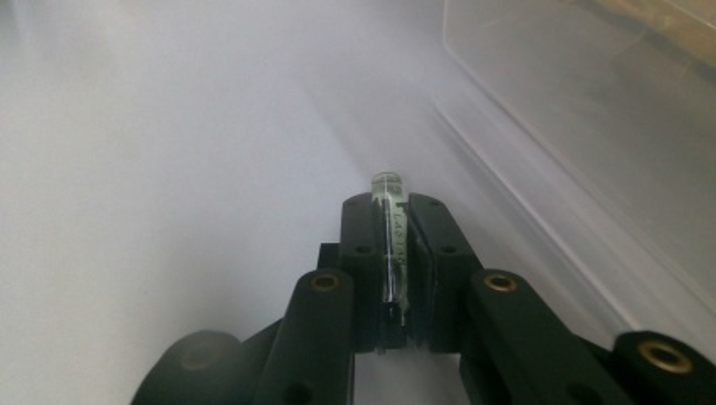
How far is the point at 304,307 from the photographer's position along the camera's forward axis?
0.062m

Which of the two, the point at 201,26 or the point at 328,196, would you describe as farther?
the point at 201,26

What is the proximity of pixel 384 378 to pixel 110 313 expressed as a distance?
0.088 m

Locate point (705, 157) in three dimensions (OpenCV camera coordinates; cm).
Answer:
(11.1, -1.4, 11.6)

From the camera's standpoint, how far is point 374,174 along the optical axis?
12.8cm

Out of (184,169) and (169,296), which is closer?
(169,296)

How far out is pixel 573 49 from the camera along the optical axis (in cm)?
14.4

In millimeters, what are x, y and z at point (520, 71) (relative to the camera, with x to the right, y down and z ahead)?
(64, -51, 143)

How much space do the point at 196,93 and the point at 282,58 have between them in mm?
40

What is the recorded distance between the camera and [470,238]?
0.373 ft

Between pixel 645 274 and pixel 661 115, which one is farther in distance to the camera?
pixel 661 115

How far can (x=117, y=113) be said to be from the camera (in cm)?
15.6

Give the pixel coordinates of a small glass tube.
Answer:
(389, 230)

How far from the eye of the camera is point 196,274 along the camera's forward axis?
0.387 ft

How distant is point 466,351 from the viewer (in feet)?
0.238

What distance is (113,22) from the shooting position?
0.613ft

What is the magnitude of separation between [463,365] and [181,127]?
0.443 feet

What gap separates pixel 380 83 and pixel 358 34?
1.26 inches
